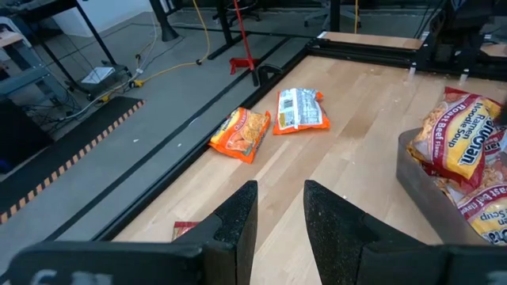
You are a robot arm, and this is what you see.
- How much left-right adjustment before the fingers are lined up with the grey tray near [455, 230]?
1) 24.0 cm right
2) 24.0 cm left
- 1
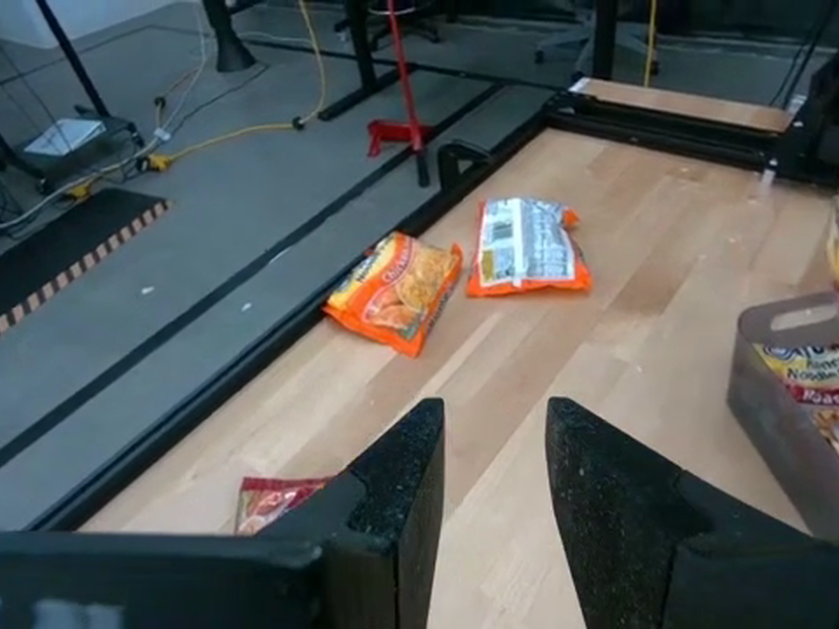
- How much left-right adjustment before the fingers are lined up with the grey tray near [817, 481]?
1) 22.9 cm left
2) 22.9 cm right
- 2
